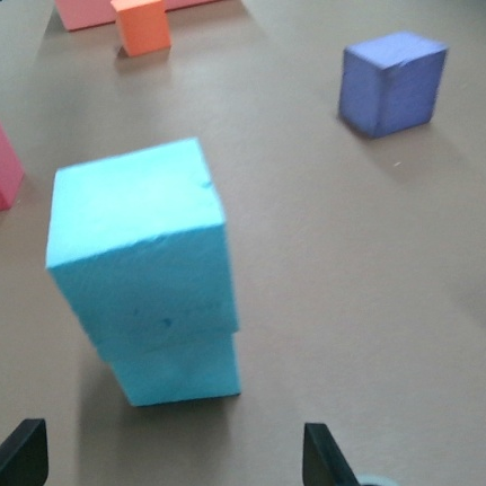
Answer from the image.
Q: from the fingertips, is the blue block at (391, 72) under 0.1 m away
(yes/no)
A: No.
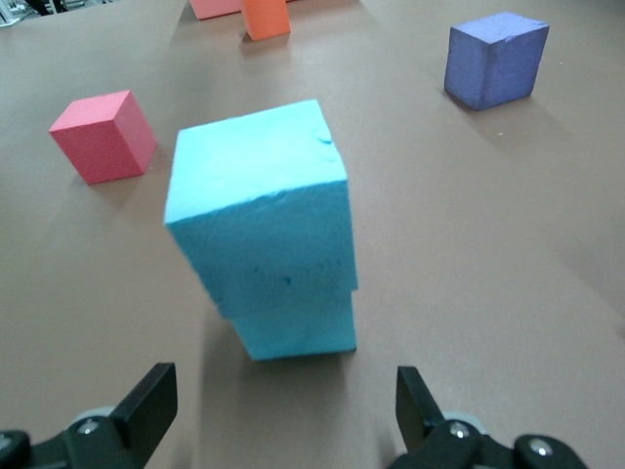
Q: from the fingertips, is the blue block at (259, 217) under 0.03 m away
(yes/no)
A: No.
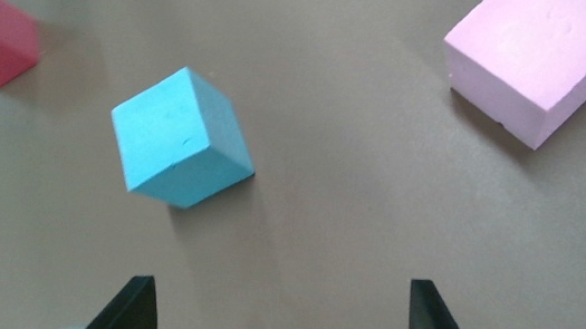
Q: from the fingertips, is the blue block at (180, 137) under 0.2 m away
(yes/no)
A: Yes.
